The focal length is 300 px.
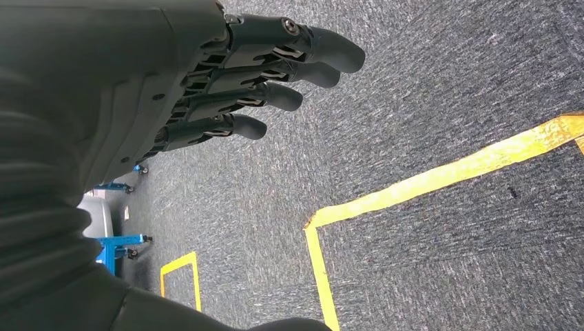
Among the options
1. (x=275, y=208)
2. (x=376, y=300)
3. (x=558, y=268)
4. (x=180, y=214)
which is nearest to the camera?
(x=558, y=268)

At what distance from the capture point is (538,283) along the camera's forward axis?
0.352m

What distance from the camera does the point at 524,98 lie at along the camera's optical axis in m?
0.383

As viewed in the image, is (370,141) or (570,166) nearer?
(570,166)

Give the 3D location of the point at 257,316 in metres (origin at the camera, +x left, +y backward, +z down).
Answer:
(0.081, -0.677, 0.351)

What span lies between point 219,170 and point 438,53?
62.8cm

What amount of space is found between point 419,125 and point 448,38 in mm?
139

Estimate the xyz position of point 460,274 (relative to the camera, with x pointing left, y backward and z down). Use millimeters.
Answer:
(-233, -409, 154)

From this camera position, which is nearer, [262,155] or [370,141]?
[370,141]

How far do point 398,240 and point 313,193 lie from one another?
19.6 centimetres

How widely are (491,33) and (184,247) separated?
0.941m

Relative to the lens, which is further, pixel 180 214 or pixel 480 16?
pixel 180 214

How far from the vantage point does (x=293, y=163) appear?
2.162ft

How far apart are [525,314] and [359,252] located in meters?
0.234

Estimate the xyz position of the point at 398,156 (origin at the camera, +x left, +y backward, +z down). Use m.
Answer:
(-0.176, -0.493, -0.011)

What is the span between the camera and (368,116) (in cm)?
54.1

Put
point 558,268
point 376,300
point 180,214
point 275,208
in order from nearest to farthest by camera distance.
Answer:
point 558,268
point 376,300
point 275,208
point 180,214

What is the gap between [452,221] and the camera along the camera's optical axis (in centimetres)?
42.3

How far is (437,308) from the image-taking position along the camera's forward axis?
422 millimetres

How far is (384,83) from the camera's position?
1.729 feet

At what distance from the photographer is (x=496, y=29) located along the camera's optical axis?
41.4 centimetres

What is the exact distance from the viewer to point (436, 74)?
1.526 feet

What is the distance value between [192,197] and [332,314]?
60.0 cm
